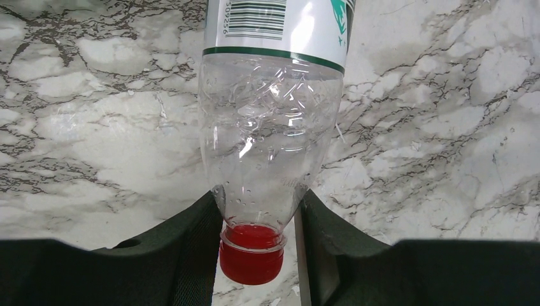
Prompt: how far the spot at pixel 181,111 from the spot at pixel 327,285
Answer in centimetres.
Response: My estimate is 15.5 cm.

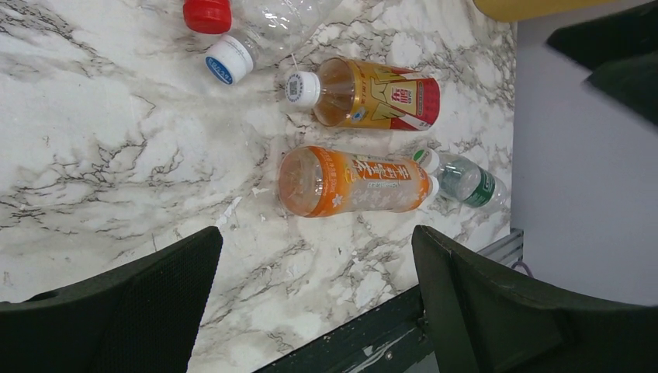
Prompt: how far the spot at pixel 473,173 from the spot at pixel 90,322
Answer in centimetres.
Response: My estimate is 48.0 cm.

